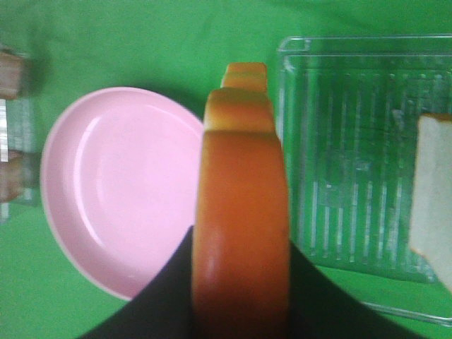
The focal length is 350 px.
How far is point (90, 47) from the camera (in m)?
0.37
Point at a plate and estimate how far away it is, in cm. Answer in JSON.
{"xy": [120, 166], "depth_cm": 37.1}
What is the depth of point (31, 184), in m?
0.41
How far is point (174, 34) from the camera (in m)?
0.34
